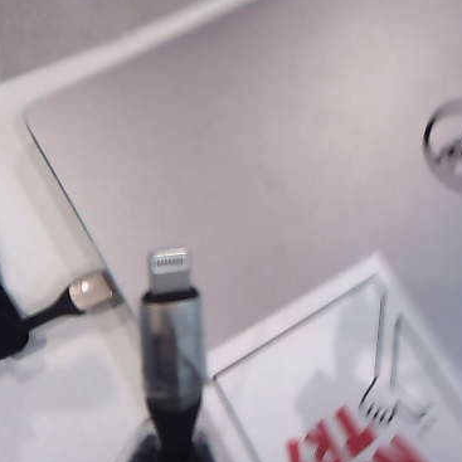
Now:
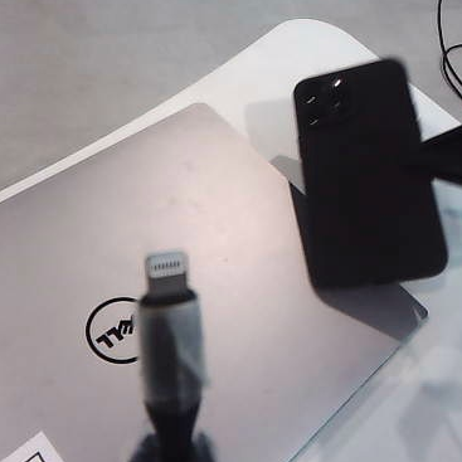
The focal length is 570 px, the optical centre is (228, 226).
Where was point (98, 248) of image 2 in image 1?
[433, 43]
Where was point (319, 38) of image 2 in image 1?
out of view
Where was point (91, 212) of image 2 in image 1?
out of view
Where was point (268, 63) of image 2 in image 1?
out of view
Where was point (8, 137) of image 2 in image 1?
out of view
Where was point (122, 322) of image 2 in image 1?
out of view
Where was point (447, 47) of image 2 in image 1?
out of view
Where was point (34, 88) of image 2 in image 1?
out of view
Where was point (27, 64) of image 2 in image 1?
out of view
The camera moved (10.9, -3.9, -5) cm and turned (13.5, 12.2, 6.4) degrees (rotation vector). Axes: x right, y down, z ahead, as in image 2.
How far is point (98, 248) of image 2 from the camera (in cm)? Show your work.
Same point in image 1: (433, 43)
Lens distortion: small
Corrected for the turn = (433, 43) rotated by (-13.5, -12.2, -6.4) degrees = (285, 175)
Shift in x = 285 - 98 = 187 px
Pixels from centre = 285 - 228 = 57 px
Depth = (focal length × move right - pixels from centre × move ahead) / shift = (570 × 10.9 - 57 × (-5)) / 187 = (6213 - (-285)) / 187 = 6498 / 187 = 34.7 cm
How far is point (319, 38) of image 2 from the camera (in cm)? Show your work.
Same point in image 1: out of view, so can't triangulate
Depth by eye ≈ 54.2 cm
